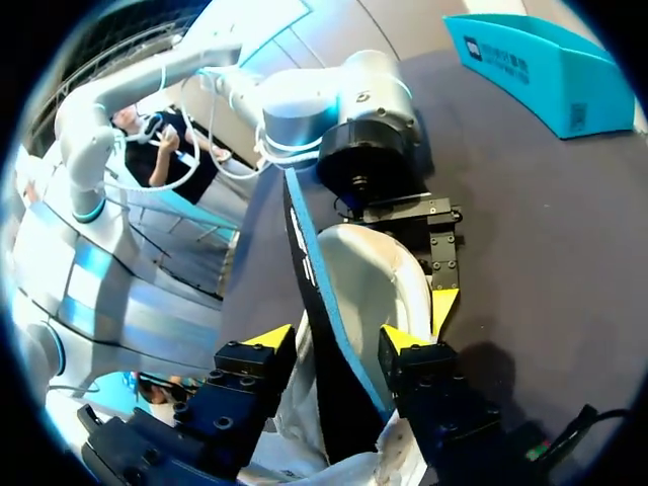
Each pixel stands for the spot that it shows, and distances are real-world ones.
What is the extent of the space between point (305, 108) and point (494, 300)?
0.295 metres

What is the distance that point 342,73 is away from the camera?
0.216 metres

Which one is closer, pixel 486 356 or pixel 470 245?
pixel 486 356

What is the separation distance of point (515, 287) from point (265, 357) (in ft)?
0.646

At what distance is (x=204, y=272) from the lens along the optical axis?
6.344 ft

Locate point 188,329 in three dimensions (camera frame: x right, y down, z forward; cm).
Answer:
(-47.1, 25.4, 51.7)

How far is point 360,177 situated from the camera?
0.145m

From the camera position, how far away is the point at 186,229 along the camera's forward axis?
5.803 feet

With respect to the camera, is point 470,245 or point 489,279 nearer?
point 489,279

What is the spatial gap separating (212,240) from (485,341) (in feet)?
7.947

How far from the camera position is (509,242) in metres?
0.155

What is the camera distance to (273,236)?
37.4 centimetres

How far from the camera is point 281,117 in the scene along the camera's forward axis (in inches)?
9.01

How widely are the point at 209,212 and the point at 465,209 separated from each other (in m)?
1.298

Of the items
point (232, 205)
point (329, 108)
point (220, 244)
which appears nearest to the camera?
point (329, 108)

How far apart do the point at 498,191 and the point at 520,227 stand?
0.163 ft

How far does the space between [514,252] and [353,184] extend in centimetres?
16.2

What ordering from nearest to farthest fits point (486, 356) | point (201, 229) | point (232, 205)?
point (486, 356) → point (232, 205) → point (201, 229)

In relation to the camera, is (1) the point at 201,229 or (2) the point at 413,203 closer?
(2) the point at 413,203

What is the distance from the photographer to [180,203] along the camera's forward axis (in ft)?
4.855

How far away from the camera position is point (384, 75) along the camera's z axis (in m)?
0.194

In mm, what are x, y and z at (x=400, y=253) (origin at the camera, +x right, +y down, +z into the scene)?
(36, 3, 121)

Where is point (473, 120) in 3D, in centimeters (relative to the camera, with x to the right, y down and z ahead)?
(20.7, -19.6, 23.3)
